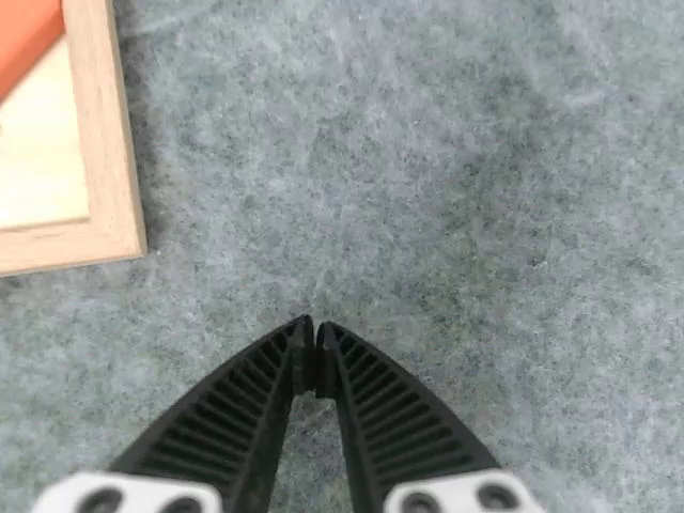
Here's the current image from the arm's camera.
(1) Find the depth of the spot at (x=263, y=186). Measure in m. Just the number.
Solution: 0.138
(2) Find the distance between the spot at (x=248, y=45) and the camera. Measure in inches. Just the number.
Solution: 5.5
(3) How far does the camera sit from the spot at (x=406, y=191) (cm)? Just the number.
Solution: 14.5
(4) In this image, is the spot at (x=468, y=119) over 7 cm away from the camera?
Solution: yes
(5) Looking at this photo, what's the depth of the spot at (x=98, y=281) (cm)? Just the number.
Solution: 12.9
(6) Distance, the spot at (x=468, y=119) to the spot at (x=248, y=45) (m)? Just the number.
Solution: 0.069
